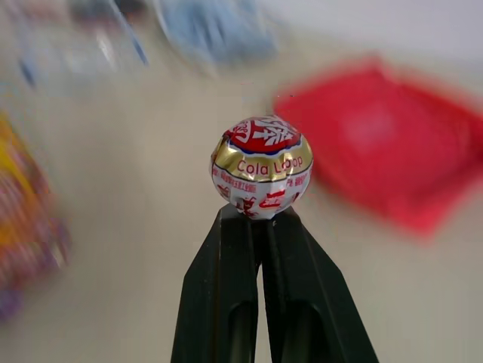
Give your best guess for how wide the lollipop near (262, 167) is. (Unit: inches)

Around 1 inch, I'd say.

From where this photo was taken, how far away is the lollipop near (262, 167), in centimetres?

Maybe 7 centimetres.

